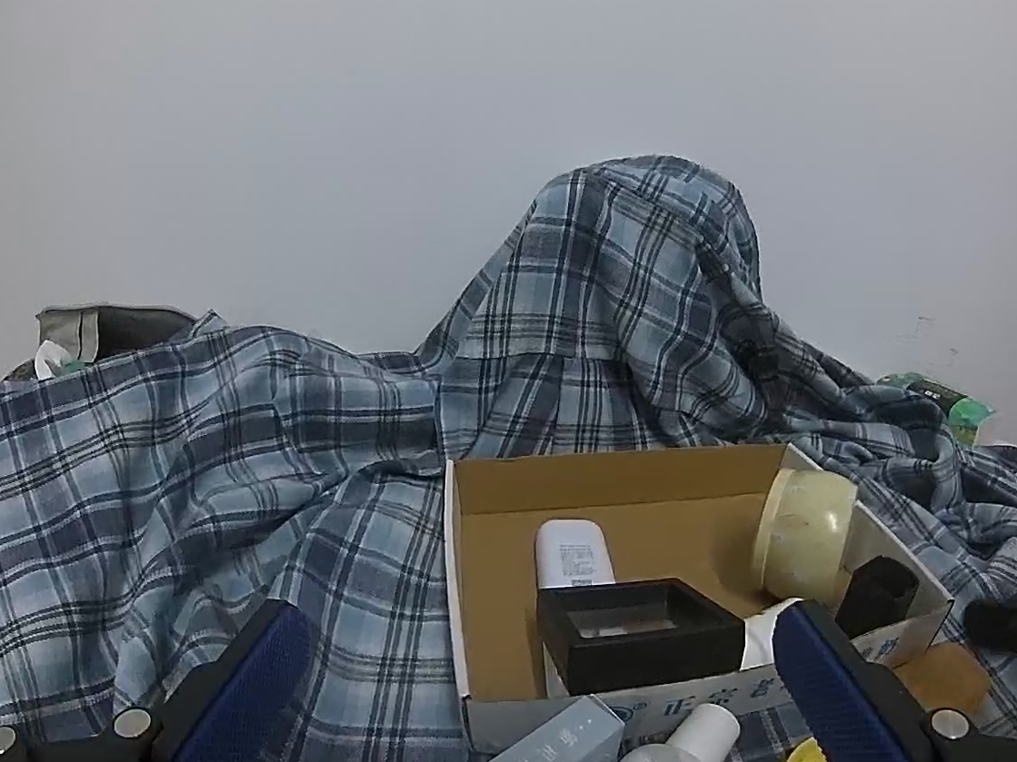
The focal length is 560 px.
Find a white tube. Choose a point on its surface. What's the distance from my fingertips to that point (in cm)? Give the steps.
Where the fingertips would meet: pixel (542, 586), depth ≈ 13.1 cm
White tube: pixel (570, 549), depth ≈ 29.9 cm
Ahead = object depth − fingertip depth = 29.9 − 13.1 = 16.8 cm
Right of the fingertips ≈ 1.5 cm
Down from the fingertips ≈ 2.4 cm
Straight-line distance = √(ahead² + right² + down²) = √(16.8² + 1.5² + 2.4²) = 17.0 cm
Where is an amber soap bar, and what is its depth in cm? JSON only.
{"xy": [949, 667], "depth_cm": 20.6}
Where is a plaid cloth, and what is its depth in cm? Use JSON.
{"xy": [179, 483], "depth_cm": 28.4}
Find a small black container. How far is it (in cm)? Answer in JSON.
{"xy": [875, 597], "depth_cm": 22.9}
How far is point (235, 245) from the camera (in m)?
0.432
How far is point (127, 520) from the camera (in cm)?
25.4
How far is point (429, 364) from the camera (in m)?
0.457
